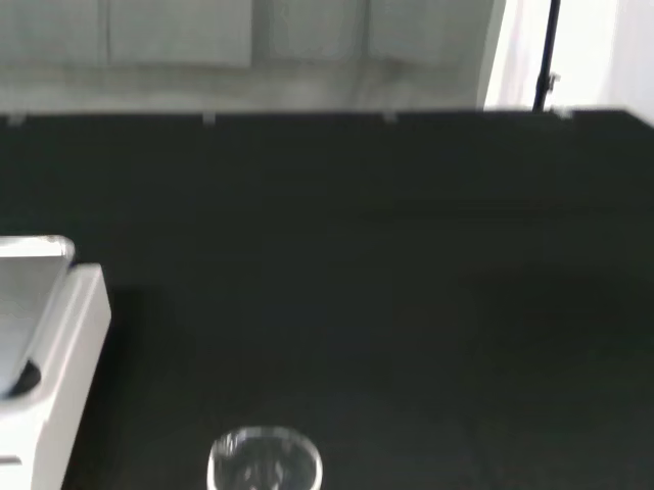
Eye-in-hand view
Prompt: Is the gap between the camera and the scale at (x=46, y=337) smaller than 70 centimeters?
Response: Yes.

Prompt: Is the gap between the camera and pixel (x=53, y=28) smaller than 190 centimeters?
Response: Yes.

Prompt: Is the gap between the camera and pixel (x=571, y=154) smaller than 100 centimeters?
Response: Yes.

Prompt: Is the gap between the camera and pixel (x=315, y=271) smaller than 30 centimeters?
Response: No.

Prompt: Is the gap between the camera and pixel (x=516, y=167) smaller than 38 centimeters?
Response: No.

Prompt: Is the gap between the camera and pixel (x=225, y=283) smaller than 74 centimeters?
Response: Yes.

